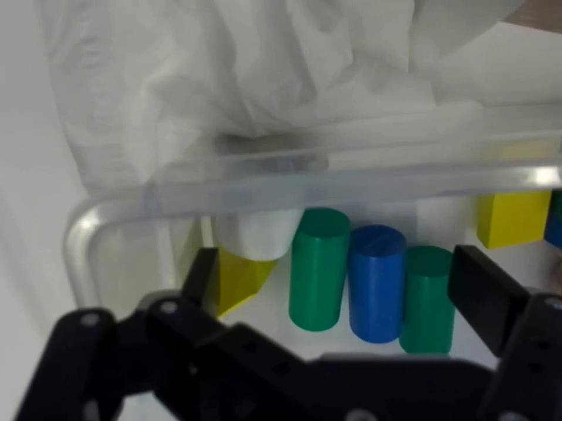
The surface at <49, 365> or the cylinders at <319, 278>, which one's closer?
the surface at <49, 365>
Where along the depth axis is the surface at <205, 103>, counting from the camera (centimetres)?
19.5cm
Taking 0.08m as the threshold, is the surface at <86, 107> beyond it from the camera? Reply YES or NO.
YES
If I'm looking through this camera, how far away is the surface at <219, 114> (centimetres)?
19.8cm
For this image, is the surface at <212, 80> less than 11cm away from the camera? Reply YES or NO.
NO
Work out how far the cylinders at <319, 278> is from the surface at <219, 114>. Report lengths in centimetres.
9.3cm
